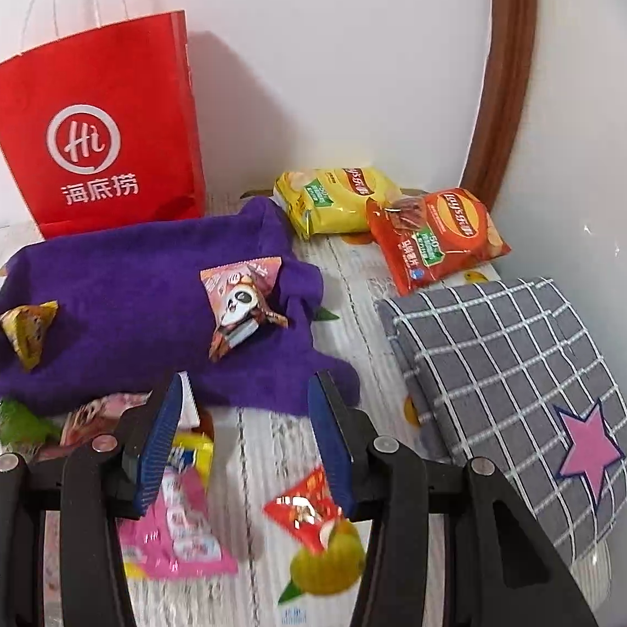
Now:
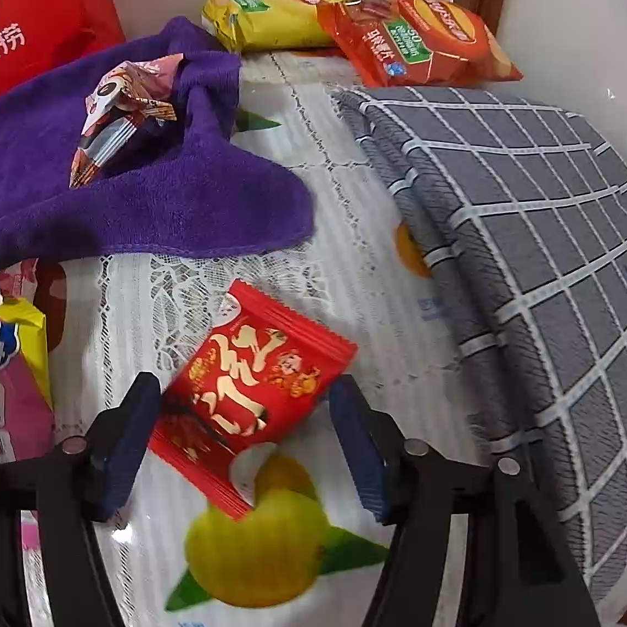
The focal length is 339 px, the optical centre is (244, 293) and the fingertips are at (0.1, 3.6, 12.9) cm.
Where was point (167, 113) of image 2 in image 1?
[281, 322]
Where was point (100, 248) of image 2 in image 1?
[238, 404]
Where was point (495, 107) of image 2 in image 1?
[479, 301]
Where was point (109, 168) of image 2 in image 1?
[237, 348]
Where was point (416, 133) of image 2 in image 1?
[423, 344]
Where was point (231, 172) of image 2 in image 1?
[322, 372]
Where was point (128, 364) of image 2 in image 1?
[258, 475]
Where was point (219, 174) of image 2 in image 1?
[311, 372]
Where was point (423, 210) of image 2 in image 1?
[420, 391]
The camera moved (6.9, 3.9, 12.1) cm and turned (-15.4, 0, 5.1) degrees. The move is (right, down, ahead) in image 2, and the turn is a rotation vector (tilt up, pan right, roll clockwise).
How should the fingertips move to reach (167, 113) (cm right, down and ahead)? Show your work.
In image 1: (281, 322)
Lens distortion: too large to triangulate
Depth by eye ~ 15.0 cm
Right of the camera ~ -3.9 cm
Down from the camera ~ -9.1 cm
Offset = (right, down, depth) - fingertips = (-3.9, -9.1, 15.0) - (0.1, 3.6, 12.9) = (-4.0, -12.7, 2.1) cm
Between the fingers? no
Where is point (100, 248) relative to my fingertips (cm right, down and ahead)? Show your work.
In image 1: (238, 404)
Lens distortion: small
Without the rotation = (238, 404) rotated by (15.4, 0, -5.1) degrees = (244, 309)
Disparity in x = 244 - 100 = 144 px
Pixels from centre = 244 - 244 = 0 px
Depth = (focal length * move right - pixels from centre * move ahead) / disparity = (339 * 6.9 - 0 * 12.1) / 144 = (2339.1 - 0) / 144 = 2339.1 / 144 = 16.2 cm
Right of the camera ~ -7.4 cm
Down from the camera ~ -2.3 cm
Offset = (right, down, depth) - fingertips = (-7.4, -2.3, 16.2) - (0.1, 3.6, 12.9) = (-7.5, -5.9, 3.3) cm
Between the fingers? no
